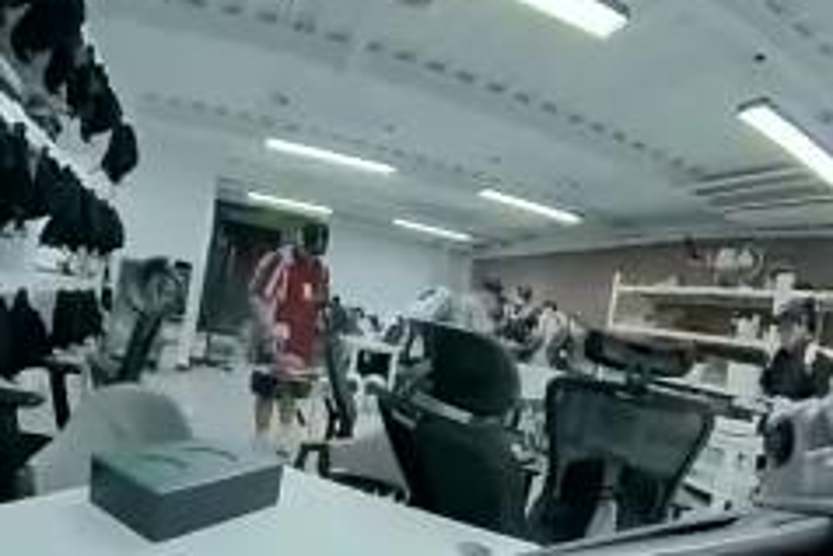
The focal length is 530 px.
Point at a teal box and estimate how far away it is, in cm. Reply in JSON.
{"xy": [187, 484], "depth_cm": 65.5}
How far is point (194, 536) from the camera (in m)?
0.655
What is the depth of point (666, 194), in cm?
440.7
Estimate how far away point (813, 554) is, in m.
0.109
